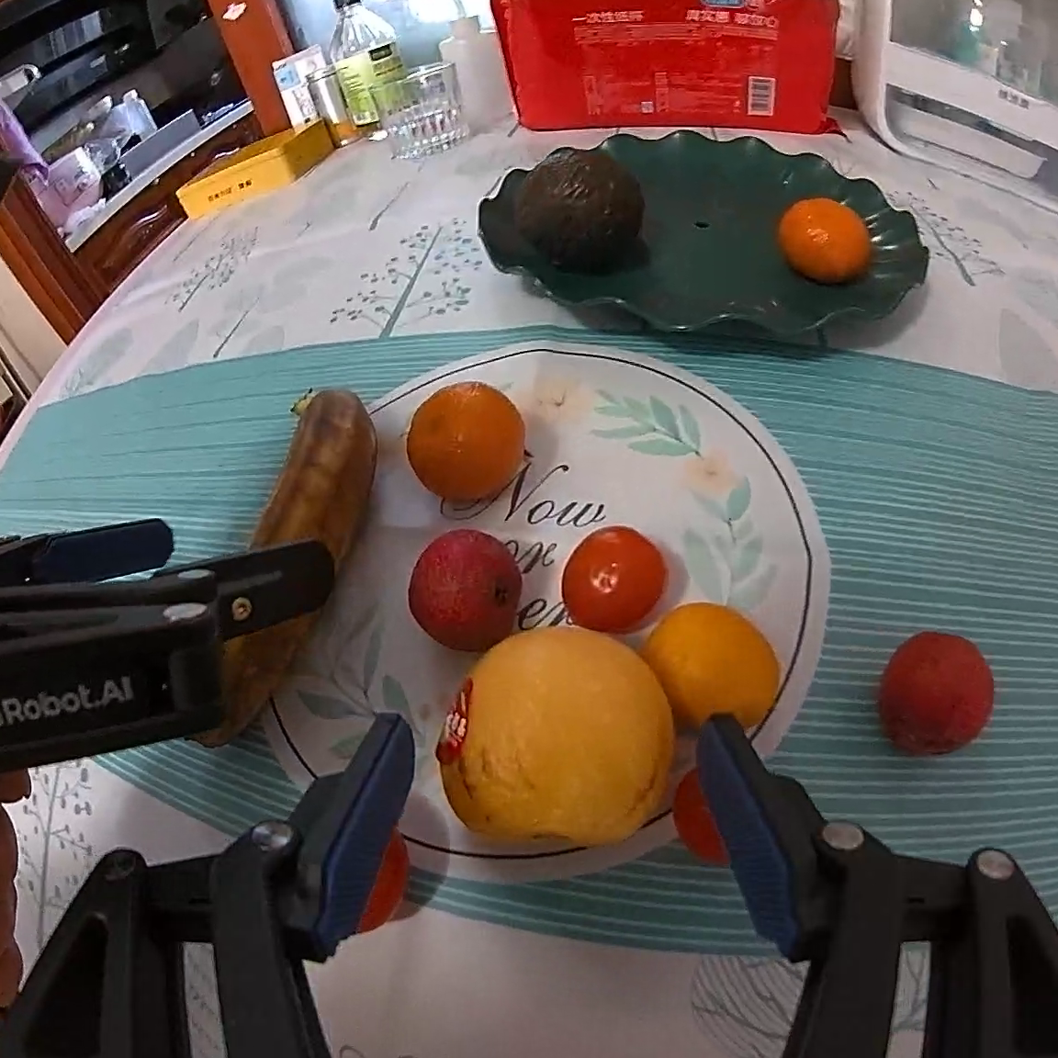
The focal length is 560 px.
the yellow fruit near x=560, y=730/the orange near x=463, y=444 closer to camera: The yellow fruit
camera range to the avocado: 0.210 m
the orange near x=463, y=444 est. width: 0.039 m
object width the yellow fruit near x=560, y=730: 0.049 m
